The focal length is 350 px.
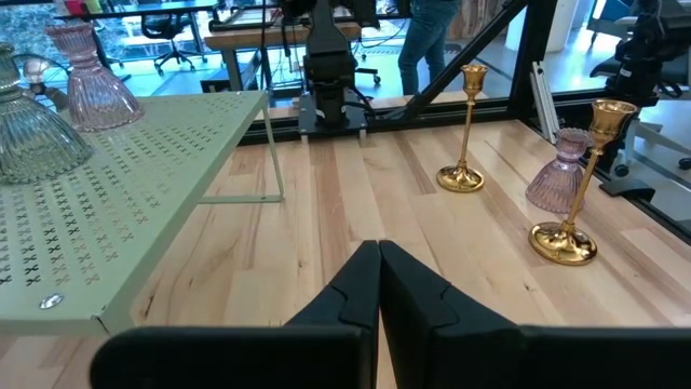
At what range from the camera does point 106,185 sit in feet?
0.849

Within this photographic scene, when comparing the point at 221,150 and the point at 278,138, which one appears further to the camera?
the point at 278,138

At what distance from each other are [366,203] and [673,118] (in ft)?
10.526

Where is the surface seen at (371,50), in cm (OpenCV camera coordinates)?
(27.2, -168.0, 397.7)

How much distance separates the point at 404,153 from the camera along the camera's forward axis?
23.58 inches

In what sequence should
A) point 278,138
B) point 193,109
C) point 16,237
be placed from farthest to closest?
point 278,138 > point 193,109 > point 16,237

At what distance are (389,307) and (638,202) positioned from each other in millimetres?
515

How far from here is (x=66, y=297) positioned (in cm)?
16.8

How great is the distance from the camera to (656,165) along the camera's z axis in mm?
2077

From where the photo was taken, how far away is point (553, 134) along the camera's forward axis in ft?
1.984

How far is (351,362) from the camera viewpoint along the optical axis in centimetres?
3.6

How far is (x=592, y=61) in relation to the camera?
3.427m

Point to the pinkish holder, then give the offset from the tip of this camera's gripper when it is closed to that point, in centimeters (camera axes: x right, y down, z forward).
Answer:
(89, 79), offset (-26.4, -13.5, 22.9)

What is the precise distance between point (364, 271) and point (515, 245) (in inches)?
14.57

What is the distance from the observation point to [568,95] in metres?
0.724

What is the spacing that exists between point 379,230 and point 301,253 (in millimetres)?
100

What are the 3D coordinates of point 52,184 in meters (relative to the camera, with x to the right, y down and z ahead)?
(-0.228, -0.010, 0.267)

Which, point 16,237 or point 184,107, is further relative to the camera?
point 184,107
